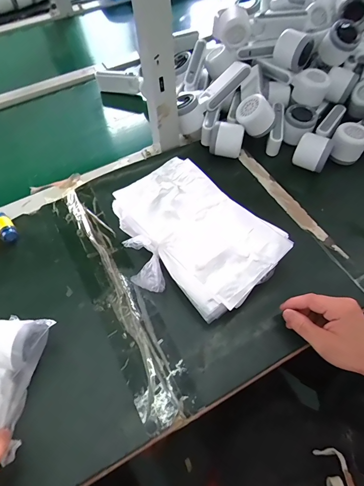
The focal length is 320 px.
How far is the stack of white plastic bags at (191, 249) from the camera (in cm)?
47.4
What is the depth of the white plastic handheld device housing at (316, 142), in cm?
58.7
